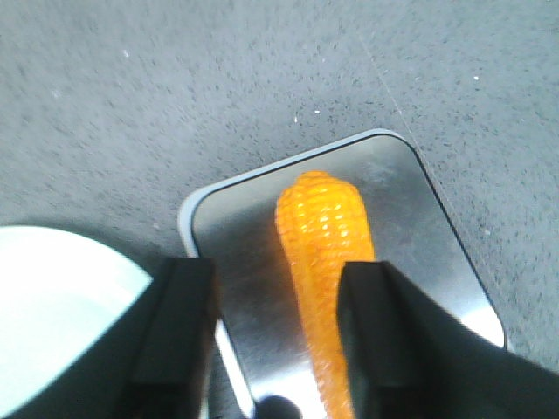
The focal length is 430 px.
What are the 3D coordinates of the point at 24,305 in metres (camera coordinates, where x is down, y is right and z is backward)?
(0.064, -0.141, -0.239)

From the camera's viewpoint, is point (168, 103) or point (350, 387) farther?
point (168, 103)

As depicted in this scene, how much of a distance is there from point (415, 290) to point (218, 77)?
0.233 m

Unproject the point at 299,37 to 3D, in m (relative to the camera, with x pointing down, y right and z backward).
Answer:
(-0.108, 0.013, -0.305)

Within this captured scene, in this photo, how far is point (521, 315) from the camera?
10.03 inches

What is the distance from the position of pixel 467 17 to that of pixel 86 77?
0.273m

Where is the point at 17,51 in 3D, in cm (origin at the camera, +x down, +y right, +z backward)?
(-9.3, -17.6, -29.0)

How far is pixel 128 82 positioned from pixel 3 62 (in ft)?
0.275

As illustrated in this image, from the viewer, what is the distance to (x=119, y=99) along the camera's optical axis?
0.284 metres

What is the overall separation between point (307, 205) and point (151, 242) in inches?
4.41

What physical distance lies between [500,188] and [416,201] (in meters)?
0.080

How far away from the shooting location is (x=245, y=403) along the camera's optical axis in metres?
0.214

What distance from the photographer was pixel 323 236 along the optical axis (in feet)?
0.618

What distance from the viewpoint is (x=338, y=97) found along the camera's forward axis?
294mm

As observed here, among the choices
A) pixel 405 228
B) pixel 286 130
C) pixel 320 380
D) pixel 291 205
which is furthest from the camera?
pixel 286 130

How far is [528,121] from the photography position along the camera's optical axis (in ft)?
0.967

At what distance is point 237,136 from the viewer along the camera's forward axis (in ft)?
0.925

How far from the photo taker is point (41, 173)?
26.6cm

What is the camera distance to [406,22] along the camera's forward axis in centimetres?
31.3

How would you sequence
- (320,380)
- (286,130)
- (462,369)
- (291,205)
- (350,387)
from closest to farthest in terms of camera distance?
(462,369)
(350,387)
(320,380)
(291,205)
(286,130)

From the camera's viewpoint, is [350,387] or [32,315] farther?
[32,315]

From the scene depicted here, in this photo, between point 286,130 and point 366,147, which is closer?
point 366,147

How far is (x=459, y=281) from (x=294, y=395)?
0.103 m
